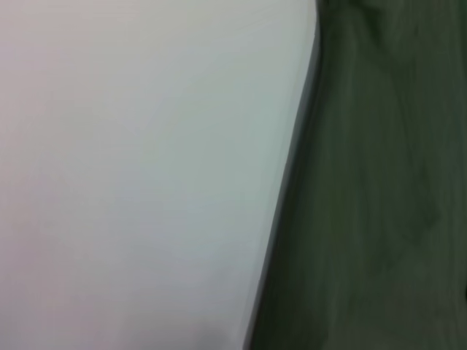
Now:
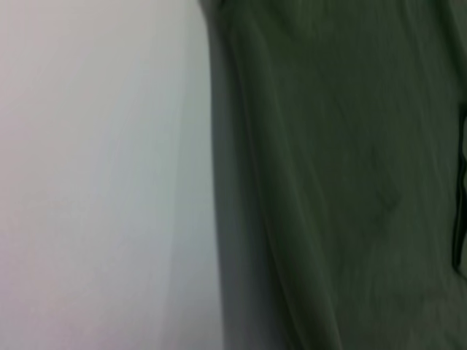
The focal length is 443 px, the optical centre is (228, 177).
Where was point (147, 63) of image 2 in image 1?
[267, 34]
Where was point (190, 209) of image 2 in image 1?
[275, 169]
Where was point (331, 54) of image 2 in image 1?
[405, 69]
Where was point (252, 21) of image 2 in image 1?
[352, 21]
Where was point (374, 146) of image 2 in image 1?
[424, 163]
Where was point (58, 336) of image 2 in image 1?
[168, 240]
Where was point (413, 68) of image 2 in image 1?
[466, 103]
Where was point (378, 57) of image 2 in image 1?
[440, 84]
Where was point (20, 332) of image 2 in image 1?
[144, 227]
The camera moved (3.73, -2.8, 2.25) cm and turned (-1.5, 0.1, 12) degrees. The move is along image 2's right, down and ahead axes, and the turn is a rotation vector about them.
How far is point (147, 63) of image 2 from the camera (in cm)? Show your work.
In image 1: (267, 34)
Lens distortion: small
Without the rotation = (267, 34) rotated by (1.5, -0.1, -12) degrees = (235, 16)
Shift in x = 235 - 147 = 88 px
Pixels from centre = 235 - 228 = 7 px
Depth = (focal length * move right - pixels from centre * move ahead) / shift = (443 * 3.73 - 7 * 2.25) / 88 = (1652.39 - 15.75) / 88 = 1636.64 / 88 = 18.6 cm
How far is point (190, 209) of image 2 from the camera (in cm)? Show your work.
In image 1: (275, 169)
Lens distortion: small
Without the rotation = (275, 169) rotated by (1.5, -0.1, -12) degrees = (270, 148)
Shift in x = 270 - 190 = 80 px
Pixels from centre = 270 - 228 = 42 px
Depth = (focal length * move right - pixels from centre * move ahead) / shift = (443 * 3.73 - 42 * 2.25) / 80 = (1652.39 - 94.5) / 80 = 1557.89 / 80 = 19.5 cm
